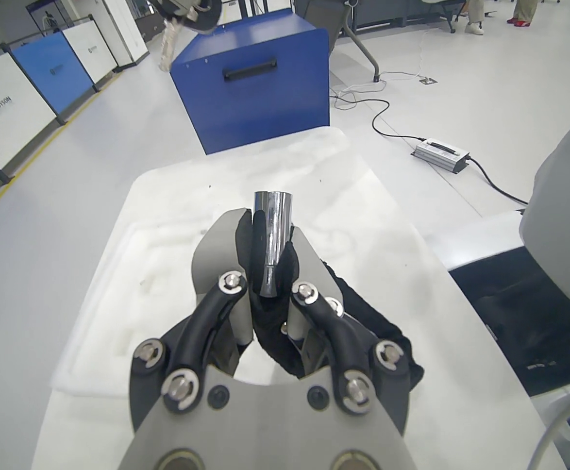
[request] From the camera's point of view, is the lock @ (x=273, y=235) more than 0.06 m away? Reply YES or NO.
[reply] YES
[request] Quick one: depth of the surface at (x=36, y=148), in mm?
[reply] 2697 mm
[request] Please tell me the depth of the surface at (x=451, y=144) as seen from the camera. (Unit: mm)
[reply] 1490 mm
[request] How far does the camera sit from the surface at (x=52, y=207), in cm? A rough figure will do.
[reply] 172 cm
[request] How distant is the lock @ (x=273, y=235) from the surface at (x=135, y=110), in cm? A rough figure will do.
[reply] 368 cm
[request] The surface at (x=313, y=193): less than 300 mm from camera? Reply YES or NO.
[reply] NO
